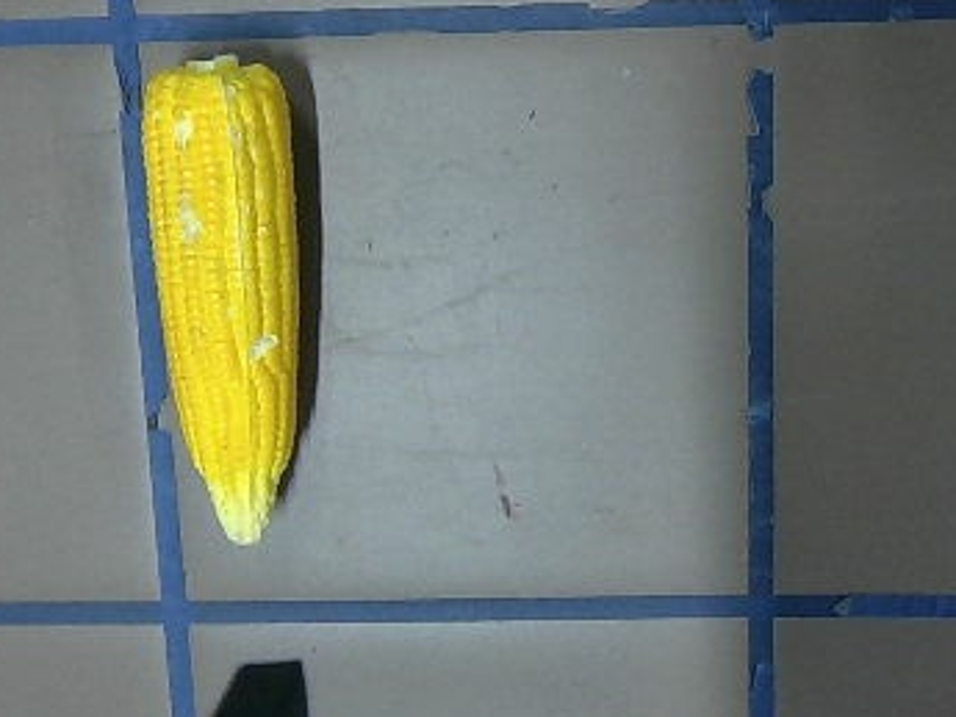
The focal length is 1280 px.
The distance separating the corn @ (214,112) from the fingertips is 33.3cm.
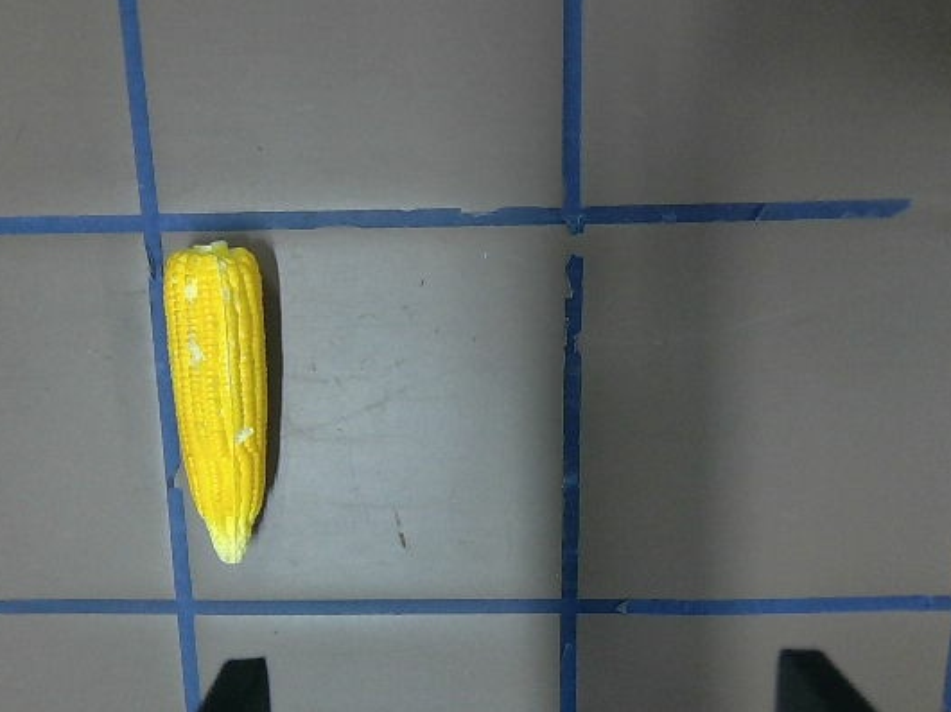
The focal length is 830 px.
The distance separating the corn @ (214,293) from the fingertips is 32.2cm.
